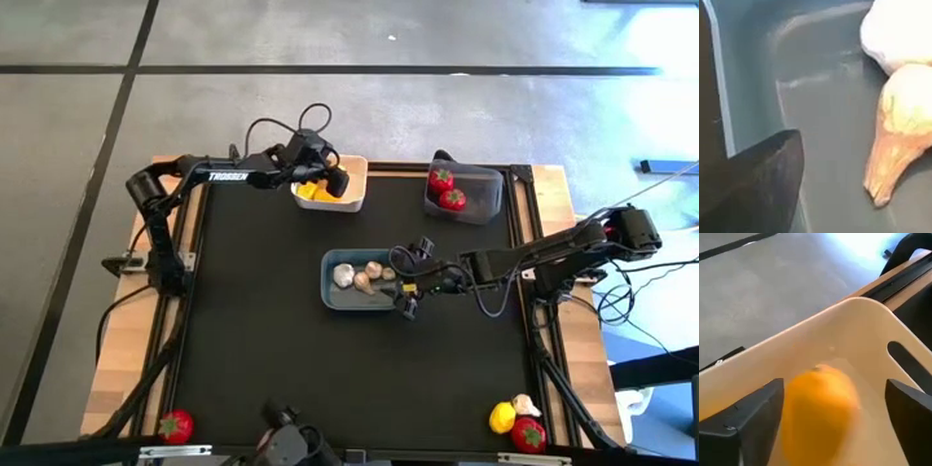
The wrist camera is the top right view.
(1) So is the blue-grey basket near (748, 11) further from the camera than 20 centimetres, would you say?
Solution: Yes.
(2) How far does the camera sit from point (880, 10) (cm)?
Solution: Looking through the camera, point (880, 10) is about 22.0 centimetres away.
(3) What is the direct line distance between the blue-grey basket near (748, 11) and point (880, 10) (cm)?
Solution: The direct distance between the blue-grey basket near (748, 11) and point (880, 10) works out to 7.0 centimetres.
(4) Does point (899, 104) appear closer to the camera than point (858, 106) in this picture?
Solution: Yes.
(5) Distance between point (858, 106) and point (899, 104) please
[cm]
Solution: A straight line from point (858, 106) to point (899, 104) would be 4.0 centimetres long.
